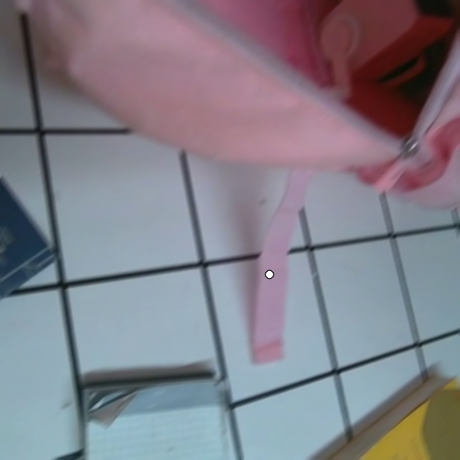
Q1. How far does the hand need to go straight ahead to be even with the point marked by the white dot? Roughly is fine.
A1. 24 cm

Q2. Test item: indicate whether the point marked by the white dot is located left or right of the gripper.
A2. right

